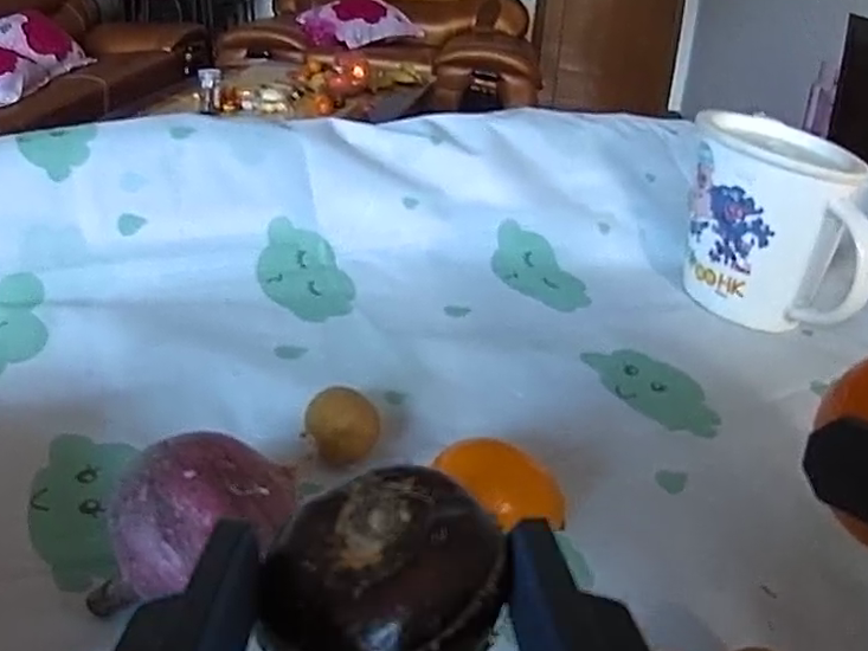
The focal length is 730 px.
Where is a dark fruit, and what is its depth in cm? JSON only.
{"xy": [385, 584], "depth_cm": 10.7}
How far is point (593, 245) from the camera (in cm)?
38.8
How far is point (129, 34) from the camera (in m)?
3.04
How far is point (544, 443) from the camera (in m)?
0.25
